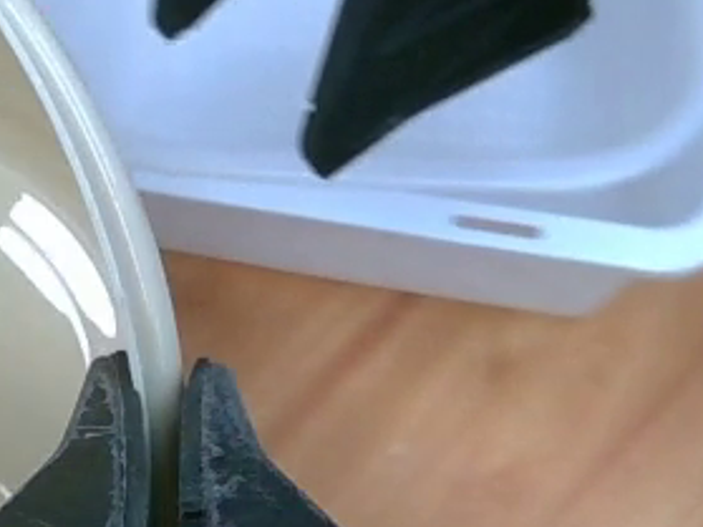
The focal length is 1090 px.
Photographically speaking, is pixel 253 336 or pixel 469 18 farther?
pixel 253 336

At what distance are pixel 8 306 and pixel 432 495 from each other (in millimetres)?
423

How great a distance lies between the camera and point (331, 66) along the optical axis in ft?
0.915

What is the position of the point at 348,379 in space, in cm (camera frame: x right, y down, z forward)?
(-0.4, 6.6, 62.6)

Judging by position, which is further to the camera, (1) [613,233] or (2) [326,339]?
(2) [326,339]

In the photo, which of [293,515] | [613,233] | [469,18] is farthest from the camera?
[613,233]

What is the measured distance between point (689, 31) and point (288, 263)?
0.239m

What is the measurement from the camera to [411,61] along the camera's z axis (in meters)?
0.282

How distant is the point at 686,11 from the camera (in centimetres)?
56.9

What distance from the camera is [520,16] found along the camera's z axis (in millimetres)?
282

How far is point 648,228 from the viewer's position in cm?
51.1

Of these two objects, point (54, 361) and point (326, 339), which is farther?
point (326, 339)

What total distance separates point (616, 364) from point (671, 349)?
0.108 feet

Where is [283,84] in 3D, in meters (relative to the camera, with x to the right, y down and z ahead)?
(-0.046, -0.115, 0.702)

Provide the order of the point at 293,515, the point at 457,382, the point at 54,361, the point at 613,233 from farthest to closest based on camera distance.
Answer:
the point at 457,382
the point at 613,233
the point at 54,361
the point at 293,515

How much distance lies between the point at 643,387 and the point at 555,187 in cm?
17.2

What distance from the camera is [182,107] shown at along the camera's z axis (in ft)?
2.271

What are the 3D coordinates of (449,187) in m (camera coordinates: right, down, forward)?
(0.043, -0.035, 0.515)

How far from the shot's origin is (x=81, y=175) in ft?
0.417

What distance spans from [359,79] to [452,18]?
1.07 inches

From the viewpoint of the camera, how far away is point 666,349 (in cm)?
64.6

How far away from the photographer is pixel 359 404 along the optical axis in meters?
0.620

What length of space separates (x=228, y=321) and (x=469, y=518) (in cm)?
17.3
